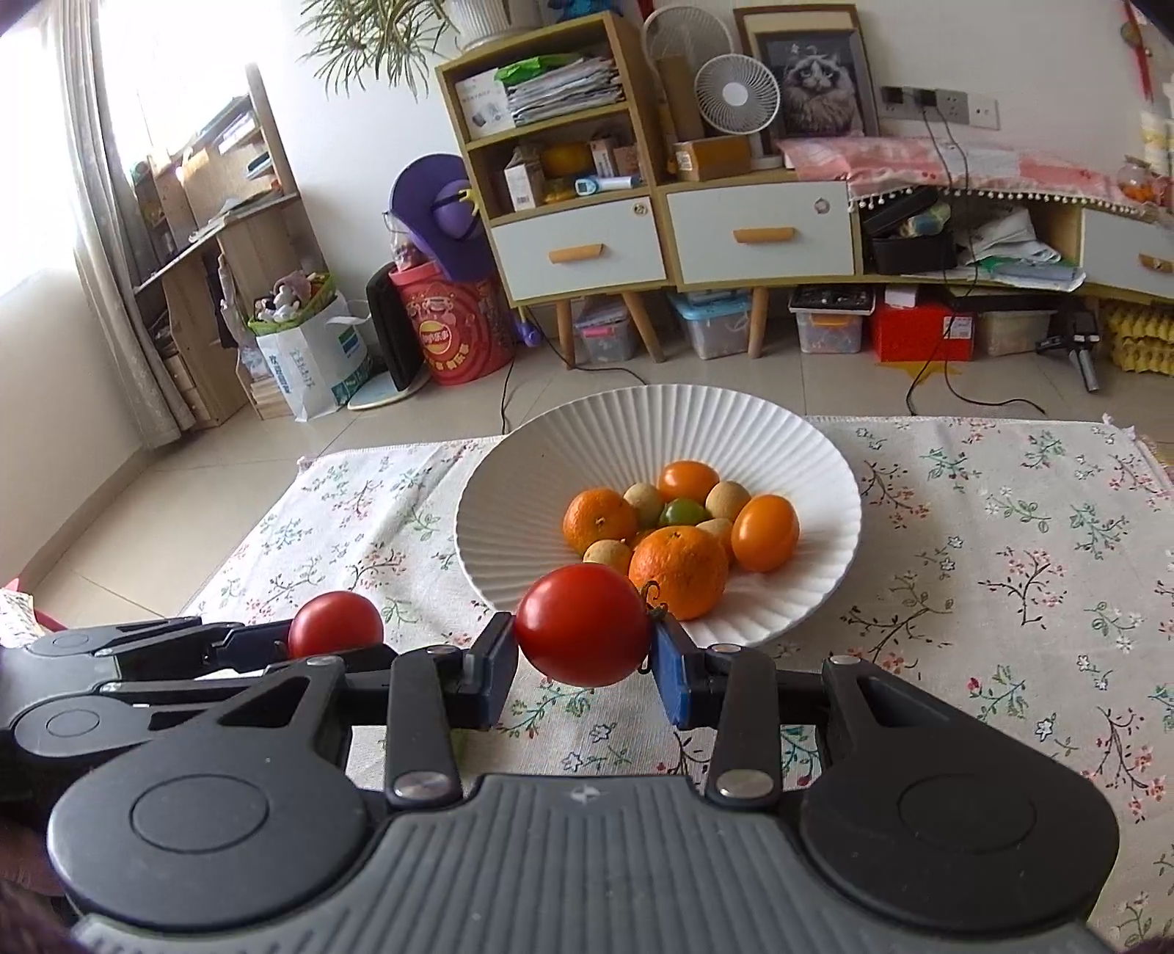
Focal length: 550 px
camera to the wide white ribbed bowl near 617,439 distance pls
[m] Estimated at 0.340 meters.
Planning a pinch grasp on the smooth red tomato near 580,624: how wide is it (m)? roughly 0.032 meters
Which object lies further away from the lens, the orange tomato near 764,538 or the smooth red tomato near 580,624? The orange tomato, I'd say.
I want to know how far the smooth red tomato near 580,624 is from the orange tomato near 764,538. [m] Close to 0.133 meters.
